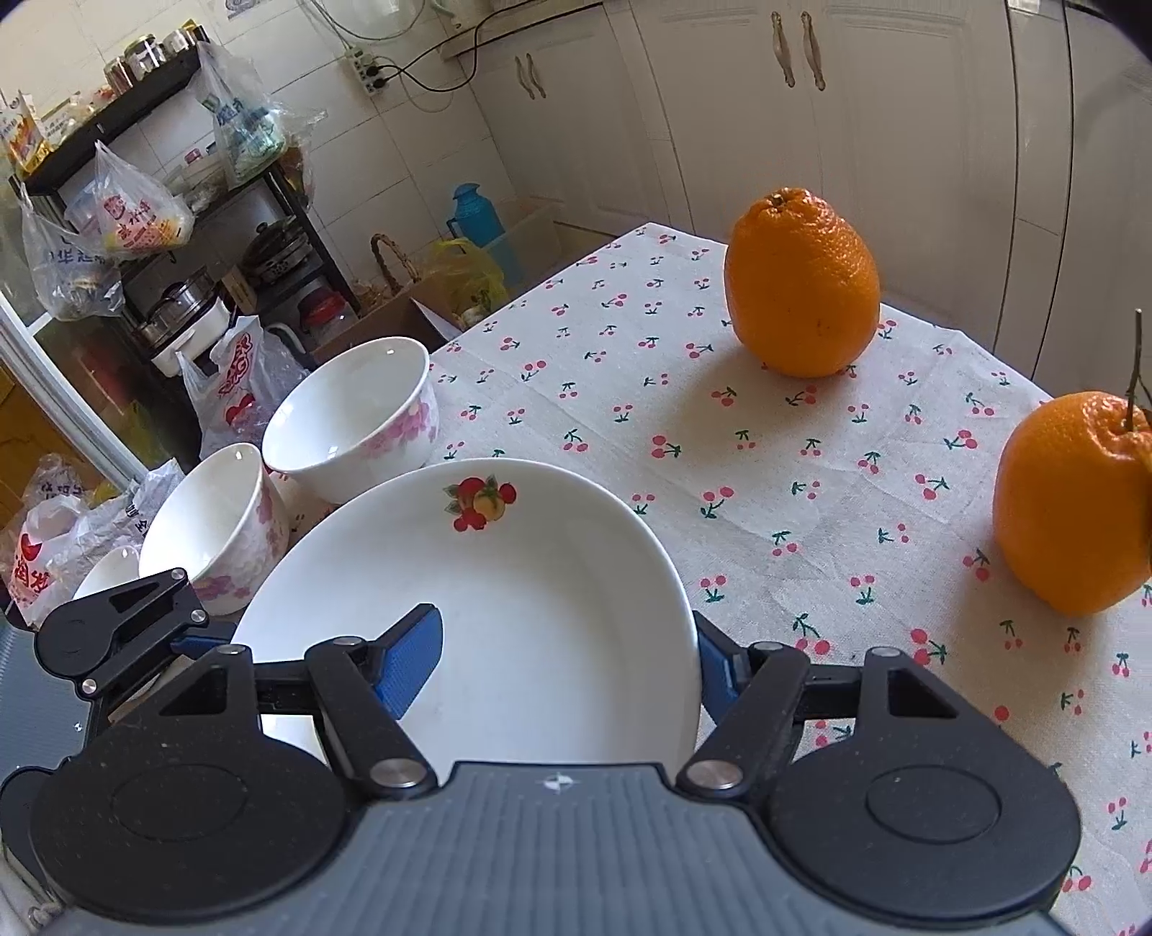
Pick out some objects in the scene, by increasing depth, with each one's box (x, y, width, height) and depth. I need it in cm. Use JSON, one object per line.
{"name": "orange fruit", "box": [724, 188, 156, 190], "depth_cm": 20.7}
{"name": "white floral bowl", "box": [139, 443, 150, 172], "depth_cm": 30.7}
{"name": "white floral bowl", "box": [262, 337, 176, 167], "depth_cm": 32.6}
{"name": "plastic bag", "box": [192, 42, 95, 147], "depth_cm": 84.1}
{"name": "cardboard box", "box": [312, 276, 137, 88], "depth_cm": 103.7}
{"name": "metal cooking pot", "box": [137, 268, 81, 83], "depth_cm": 103.7}
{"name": "plastic bag", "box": [176, 316, 130, 143], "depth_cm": 107.1}
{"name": "white cabinet", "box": [472, 7, 195, 228], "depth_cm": 116.2}
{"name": "metal cooking pot", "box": [240, 217, 72, 69], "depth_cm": 123.4}
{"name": "plastic bag", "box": [423, 238, 85, 92], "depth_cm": 125.9}
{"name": "blue plastic jug", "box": [446, 183, 59, 64], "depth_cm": 148.2}
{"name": "clear plastic bin", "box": [483, 198, 78, 102], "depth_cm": 158.7}

